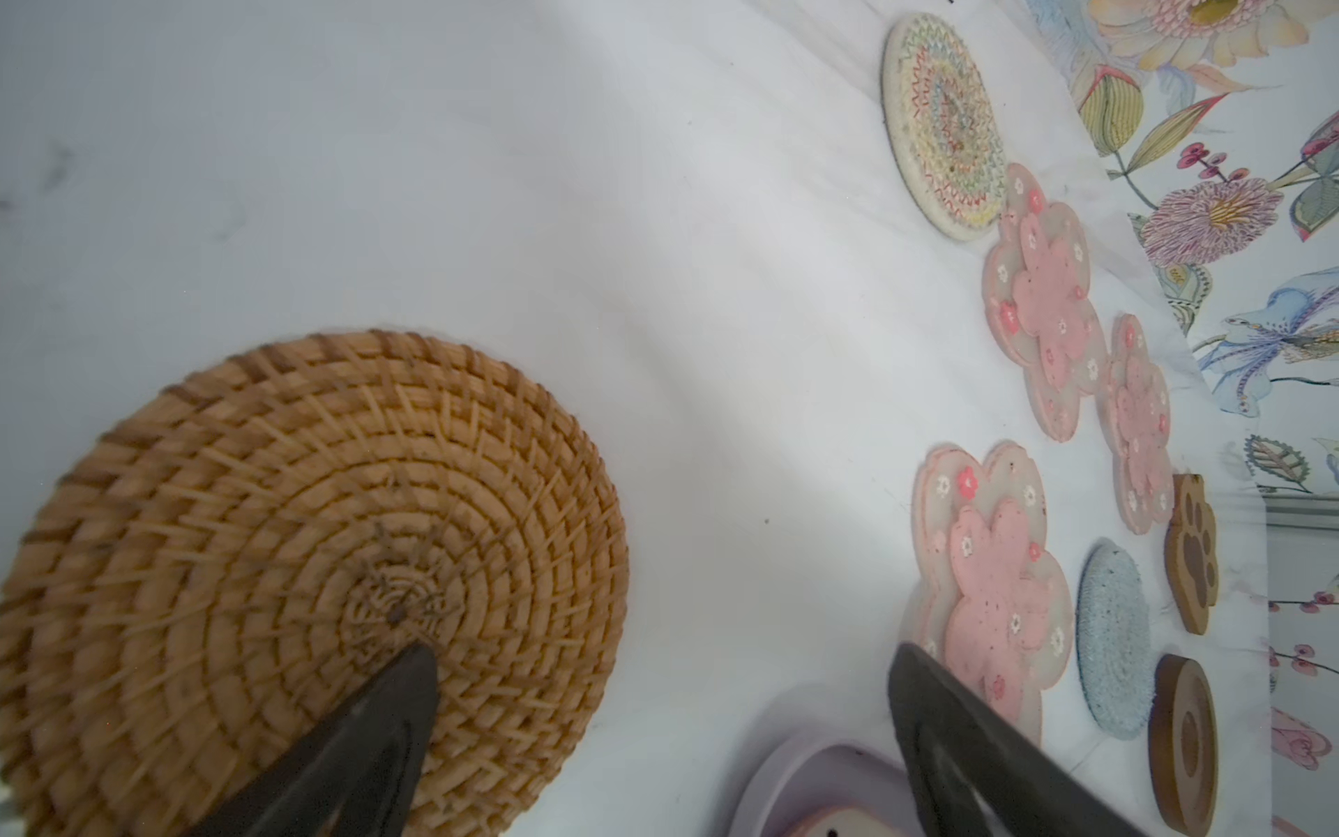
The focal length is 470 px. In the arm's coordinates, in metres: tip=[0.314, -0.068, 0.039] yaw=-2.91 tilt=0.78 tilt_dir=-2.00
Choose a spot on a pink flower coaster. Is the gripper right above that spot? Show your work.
Pink flower coaster: pixel (1039, 277)
Where the gripper would land: (597, 634)
Error right in the picture: about 0.288 m
Error up in the picture: about 0.145 m
Picture right, in the arm's axes = (cos(yaw), sin(yaw)) = (cos(-2.91), sin(-2.91)) = (-0.973, -0.230)
Picture up, in the arm's axes = (-sin(yaw), cos(yaw)) = (0.230, -0.973)
Move = error right * picture right + error up * picture up = 0.288 * (-0.973, -0.230) + 0.145 * (0.230, -0.973) = (-0.247, -0.207) m
New position = tip + move = (0.314, -0.068) + (-0.247, -0.207) = (0.067, -0.275) m
Length of the move = sqrt((-0.247)^2 + (-0.207)^2) = 0.322 m
Lined up (within 0.02 m)? 0.322 >= 0.02, so no
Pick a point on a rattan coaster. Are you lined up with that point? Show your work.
Rattan coaster: pixel (356, 495)
Where the gripper would land: (597, 634)
Error right in the picture: about -0.054 m
Error up in the picture: about 0.034 m
Picture right, in the arm's axes = (cos(yaw), sin(yaw)) = (cos(-2.91), sin(-2.91)) = (-0.973, -0.230)
Picture up, in the arm's axes = (-sin(yaw), cos(yaw)) = (0.230, -0.973)
Move = error right * picture right + error up * picture up = -0.054 * (-0.973, -0.230) + 0.034 * (0.230, -0.973) = (0.060, -0.021) m
New position = tip + move = (0.314, -0.068) + (0.060, -0.021) = (0.374, -0.089) m
Length of the move = sqrt(0.060^2 + (-0.021)^2) = 0.064 m
Lined up (within 0.02 m)? 0.064 >= 0.02, so no
